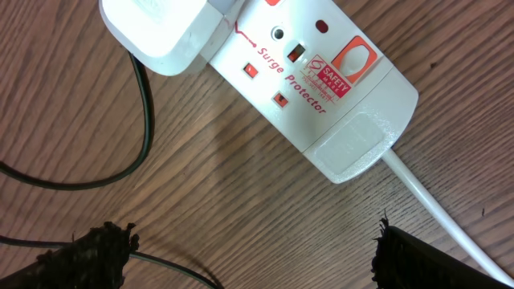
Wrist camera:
To center the socket near (321, 84) on the tool axis, the gripper moves 34 mm to the right and 43 mm up.
In its own frame, the gripper should go toward the white plug near (160, 32) by 38 mm to the left and 68 mm up.
The forward offset of the socket near (321, 84) from the gripper's fingertips along the gripper's axis is 61 mm.
Measured along the approach axis, the fingertips are short of the white plug near (160, 32) by 42 mm.
